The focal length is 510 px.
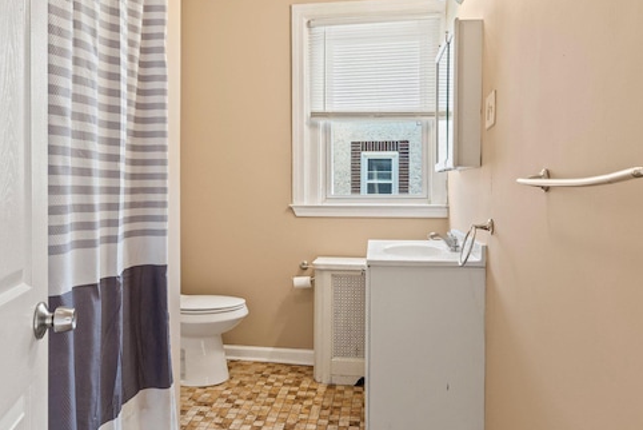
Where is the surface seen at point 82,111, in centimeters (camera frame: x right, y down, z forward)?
(-57, -25, 120)

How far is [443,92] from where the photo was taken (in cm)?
248

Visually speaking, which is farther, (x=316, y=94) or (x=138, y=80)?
(x=316, y=94)

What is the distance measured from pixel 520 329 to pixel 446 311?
1.69 feet

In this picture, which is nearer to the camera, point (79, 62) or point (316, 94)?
point (79, 62)

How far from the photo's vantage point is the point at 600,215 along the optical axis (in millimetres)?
1006

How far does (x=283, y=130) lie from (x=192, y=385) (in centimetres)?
161

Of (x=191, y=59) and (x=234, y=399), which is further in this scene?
(x=191, y=59)

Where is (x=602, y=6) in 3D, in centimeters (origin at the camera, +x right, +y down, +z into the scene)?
(53, -40, 100)

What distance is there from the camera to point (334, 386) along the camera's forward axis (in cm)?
292

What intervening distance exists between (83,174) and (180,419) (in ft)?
5.30

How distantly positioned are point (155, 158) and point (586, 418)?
50.3 inches

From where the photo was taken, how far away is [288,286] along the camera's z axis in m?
3.25

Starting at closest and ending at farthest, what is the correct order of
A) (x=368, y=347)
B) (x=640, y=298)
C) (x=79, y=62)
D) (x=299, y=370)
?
1. (x=640, y=298)
2. (x=79, y=62)
3. (x=368, y=347)
4. (x=299, y=370)

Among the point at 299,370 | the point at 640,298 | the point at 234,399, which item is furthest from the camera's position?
the point at 299,370

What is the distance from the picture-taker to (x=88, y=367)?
1.22m

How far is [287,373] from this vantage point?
10.2 ft

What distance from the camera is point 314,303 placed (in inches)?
125

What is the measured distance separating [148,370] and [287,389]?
1.42 meters

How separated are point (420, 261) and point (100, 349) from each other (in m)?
1.22

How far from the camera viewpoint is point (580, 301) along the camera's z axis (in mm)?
1099

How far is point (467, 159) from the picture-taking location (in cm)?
214

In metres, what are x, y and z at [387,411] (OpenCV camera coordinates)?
(0.26, 0.79, 2.08)
